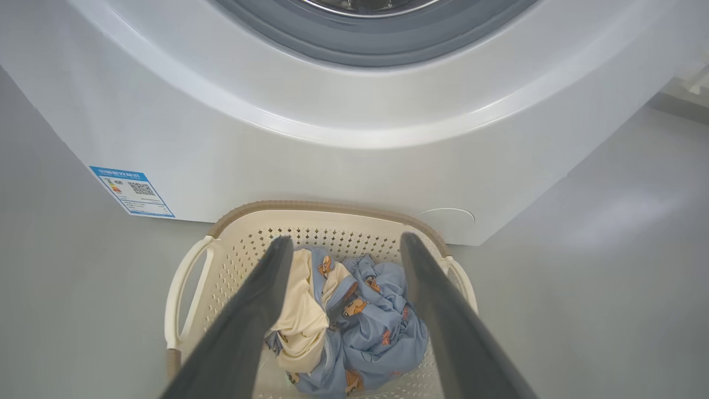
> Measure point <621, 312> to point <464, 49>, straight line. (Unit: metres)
0.583
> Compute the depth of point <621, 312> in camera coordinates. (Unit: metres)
0.474
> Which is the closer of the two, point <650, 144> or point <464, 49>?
point <464, 49>
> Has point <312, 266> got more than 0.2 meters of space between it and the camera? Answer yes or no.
Yes.
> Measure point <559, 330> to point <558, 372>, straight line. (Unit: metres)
0.066
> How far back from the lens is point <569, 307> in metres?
0.462
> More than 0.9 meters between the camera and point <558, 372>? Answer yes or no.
No.
